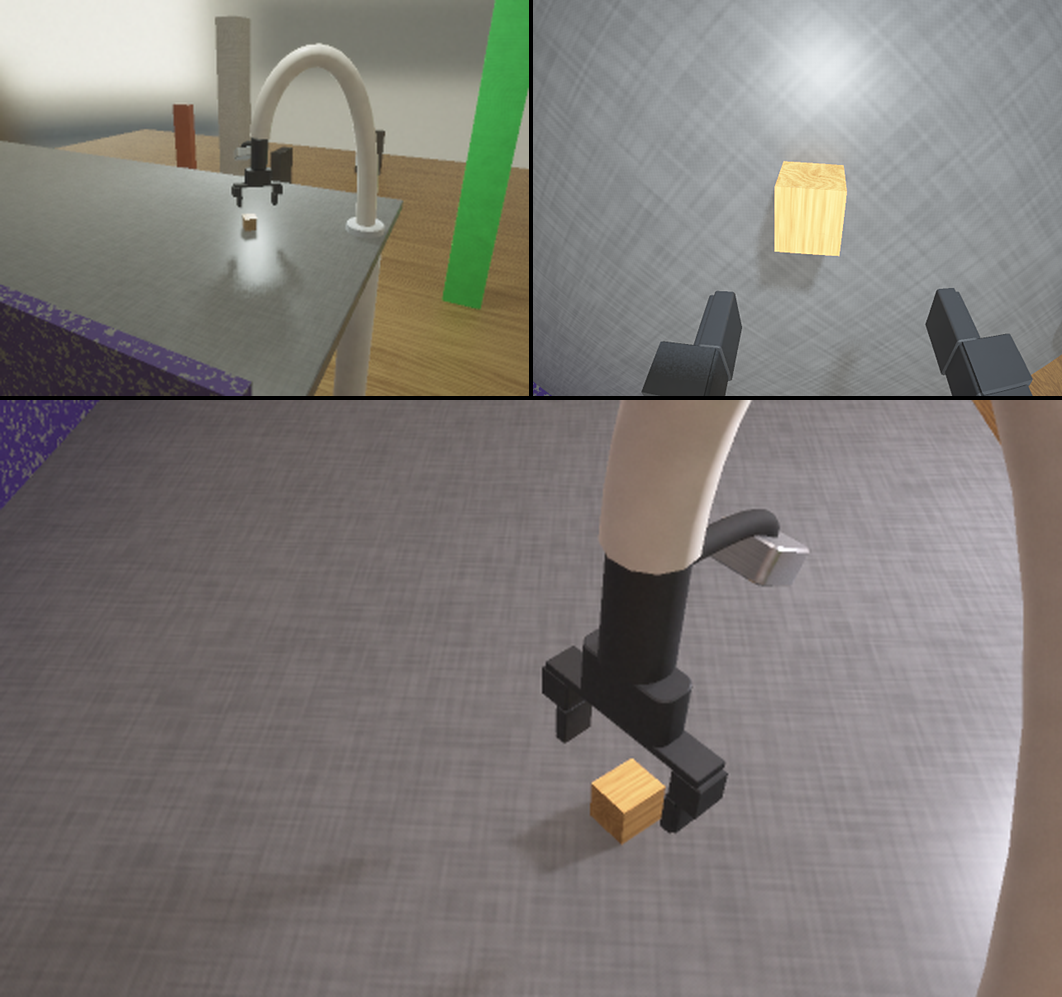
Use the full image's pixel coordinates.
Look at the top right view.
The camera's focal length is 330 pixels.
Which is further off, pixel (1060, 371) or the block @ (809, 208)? Pixel (1060, 371)
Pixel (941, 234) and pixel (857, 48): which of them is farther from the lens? Pixel (941, 234)
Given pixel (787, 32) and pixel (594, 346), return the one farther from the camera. Pixel (594, 346)
